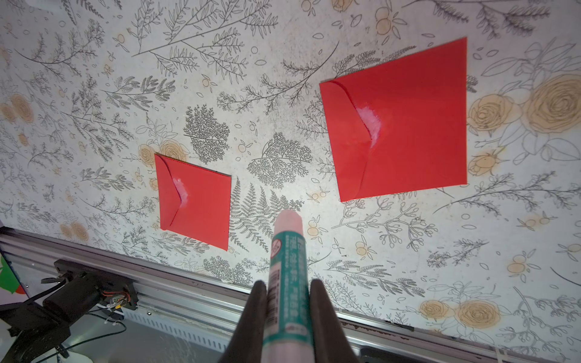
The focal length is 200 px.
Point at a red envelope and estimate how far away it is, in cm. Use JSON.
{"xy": [394, 106], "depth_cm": 16.4}
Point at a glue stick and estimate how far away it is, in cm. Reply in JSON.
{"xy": [287, 343], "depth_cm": 6.3}
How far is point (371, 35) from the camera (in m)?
0.156
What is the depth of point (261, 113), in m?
0.195
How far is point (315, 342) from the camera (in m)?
0.065
